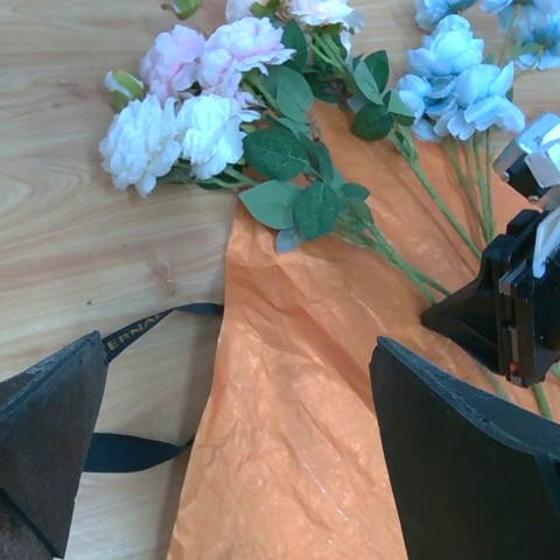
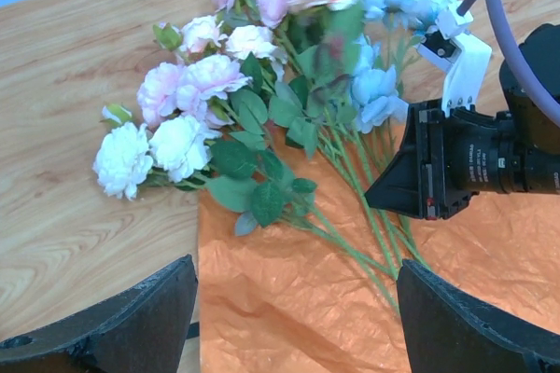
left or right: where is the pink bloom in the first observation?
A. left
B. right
A
